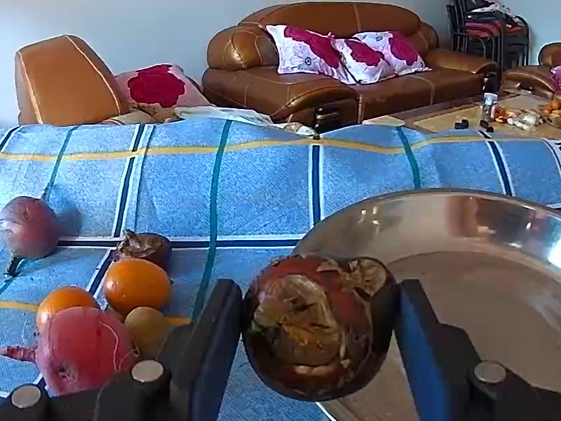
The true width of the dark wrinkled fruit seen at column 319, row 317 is 4.0cm.
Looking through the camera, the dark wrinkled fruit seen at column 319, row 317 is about 10.2cm away.
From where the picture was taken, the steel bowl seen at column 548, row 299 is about 24.8cm away.
